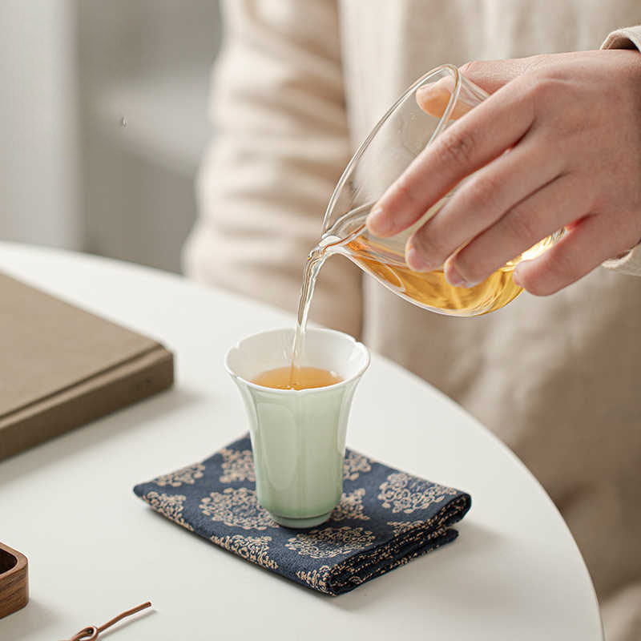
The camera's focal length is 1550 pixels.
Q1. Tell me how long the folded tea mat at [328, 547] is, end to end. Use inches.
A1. Roughly 5.6 in.

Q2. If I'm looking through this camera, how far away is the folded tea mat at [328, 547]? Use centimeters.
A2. Around 66.0 cm.

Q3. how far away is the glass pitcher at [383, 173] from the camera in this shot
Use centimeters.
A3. I'd say 64.5 cm.

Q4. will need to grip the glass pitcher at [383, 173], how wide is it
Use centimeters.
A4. roughly 8.8 cm

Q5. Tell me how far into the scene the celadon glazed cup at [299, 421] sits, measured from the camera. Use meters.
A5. Around 0.670 m.

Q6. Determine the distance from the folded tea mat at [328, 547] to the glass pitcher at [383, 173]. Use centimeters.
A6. The distance is about 16.1 cm.

